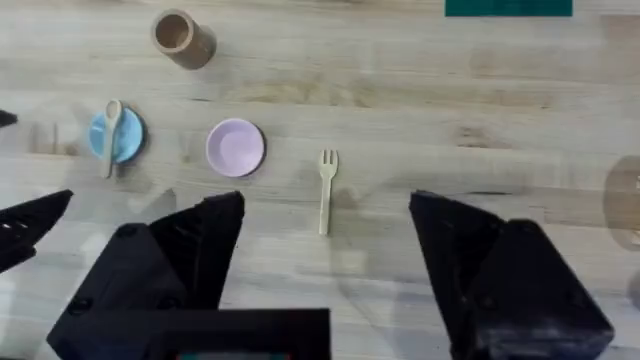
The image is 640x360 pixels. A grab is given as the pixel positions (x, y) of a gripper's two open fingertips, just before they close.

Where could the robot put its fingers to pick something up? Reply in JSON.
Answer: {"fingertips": [[98, 159], [142, 113]]}

